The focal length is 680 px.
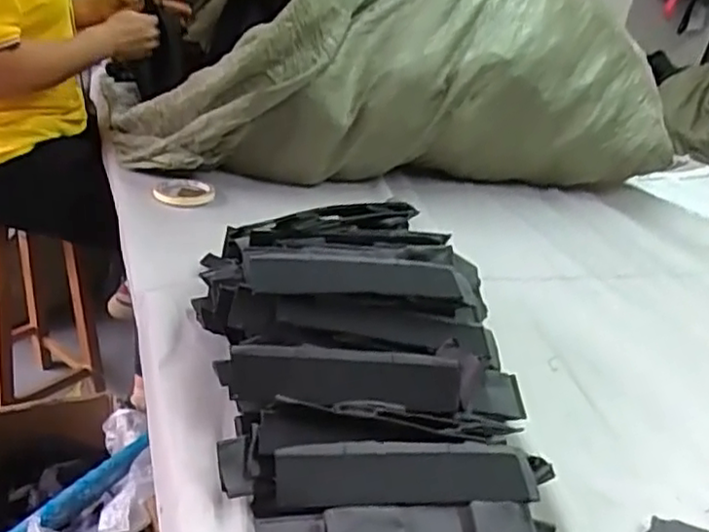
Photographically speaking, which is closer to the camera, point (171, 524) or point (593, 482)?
point (171, 524)

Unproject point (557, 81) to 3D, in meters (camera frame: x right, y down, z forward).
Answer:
(0.325, -0.299, 1.166)

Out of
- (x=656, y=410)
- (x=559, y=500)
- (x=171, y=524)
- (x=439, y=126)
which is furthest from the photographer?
(x=439, y=126)

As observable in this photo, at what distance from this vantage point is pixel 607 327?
87.1cm

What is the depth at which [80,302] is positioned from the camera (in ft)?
5.04

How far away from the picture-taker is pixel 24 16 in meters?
1.09

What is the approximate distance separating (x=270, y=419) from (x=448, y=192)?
0.74 m

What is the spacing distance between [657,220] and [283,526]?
37.88 inches

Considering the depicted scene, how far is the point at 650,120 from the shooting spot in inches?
48.62

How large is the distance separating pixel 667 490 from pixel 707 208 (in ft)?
3.04

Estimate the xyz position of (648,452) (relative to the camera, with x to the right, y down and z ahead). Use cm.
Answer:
(26.5, 17.1, 65.0)

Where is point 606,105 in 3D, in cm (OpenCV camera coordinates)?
(41.8, -26.8, 121.4)

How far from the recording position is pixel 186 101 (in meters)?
0.98

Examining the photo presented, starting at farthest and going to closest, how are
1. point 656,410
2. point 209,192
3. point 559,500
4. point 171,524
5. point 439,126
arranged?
point 439,126
point 209,192
point 656,410
point 559,500
point 171,524

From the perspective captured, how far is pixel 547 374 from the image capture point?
732 millimetres

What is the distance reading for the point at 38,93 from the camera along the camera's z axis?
1088mm

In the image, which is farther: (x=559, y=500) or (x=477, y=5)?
(x=477, y=5)

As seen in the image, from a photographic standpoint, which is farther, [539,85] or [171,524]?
[539,85]

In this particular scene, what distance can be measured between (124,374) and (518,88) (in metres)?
1.35

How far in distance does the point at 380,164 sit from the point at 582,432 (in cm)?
60.2

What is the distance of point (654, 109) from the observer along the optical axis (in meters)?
1.25

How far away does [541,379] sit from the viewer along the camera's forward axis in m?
0.71

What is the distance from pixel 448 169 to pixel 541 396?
0.60m
